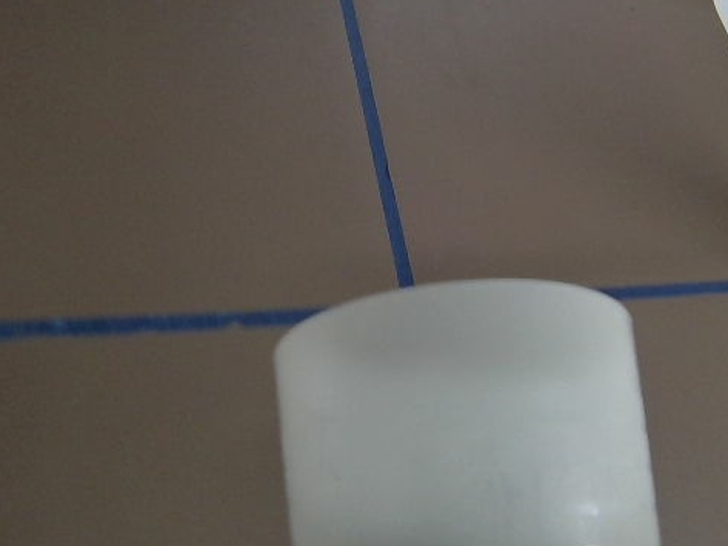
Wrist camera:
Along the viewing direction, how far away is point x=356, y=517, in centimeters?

11

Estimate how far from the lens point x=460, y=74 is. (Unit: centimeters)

51

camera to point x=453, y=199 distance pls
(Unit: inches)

18

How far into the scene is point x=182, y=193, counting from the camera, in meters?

0.40

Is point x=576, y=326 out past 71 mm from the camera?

Yes

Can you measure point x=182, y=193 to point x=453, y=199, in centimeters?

17

